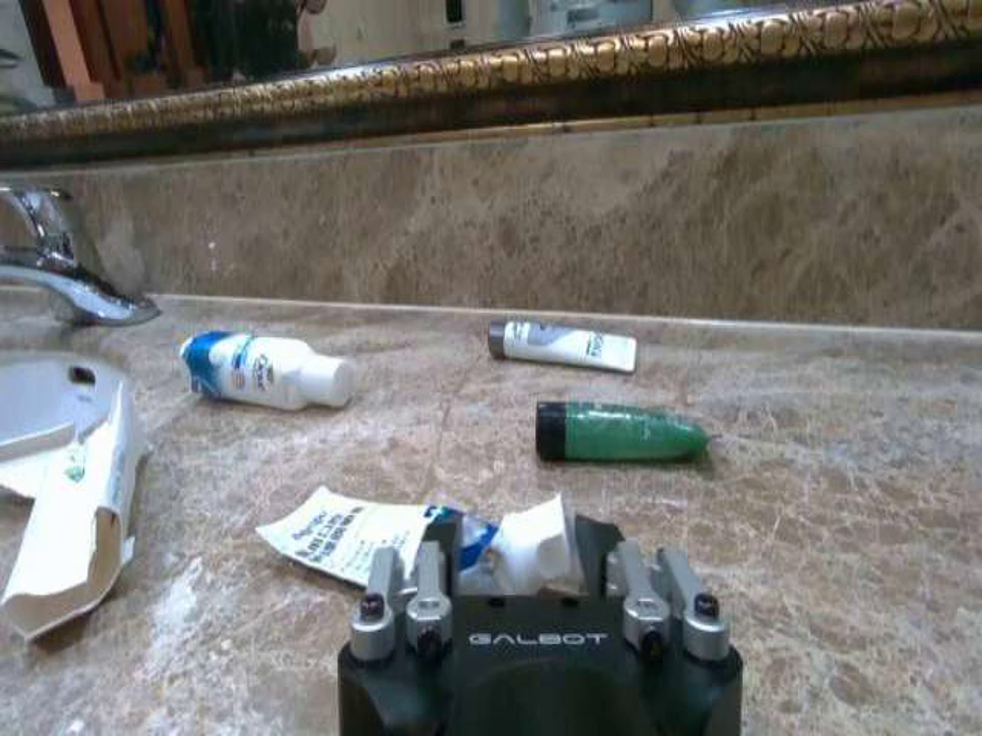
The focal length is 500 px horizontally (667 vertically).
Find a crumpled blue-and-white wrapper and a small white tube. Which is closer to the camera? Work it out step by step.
Crumpled blue-and-white wrapper: pixel (356, 534), depth ~ 25.6 cm
Small white tube: pixel (562, 345), depth ~ 38.2 cm
Depths: 25.6 < 38.2
Closer: crumpled blue-and-white wrapper
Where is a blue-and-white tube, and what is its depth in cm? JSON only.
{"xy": [260, 373], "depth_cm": 36.6}
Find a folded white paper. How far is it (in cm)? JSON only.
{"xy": [69, 491], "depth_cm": 27.2}
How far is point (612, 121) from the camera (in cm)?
40.9
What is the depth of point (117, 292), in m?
0.578
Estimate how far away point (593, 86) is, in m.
0.404
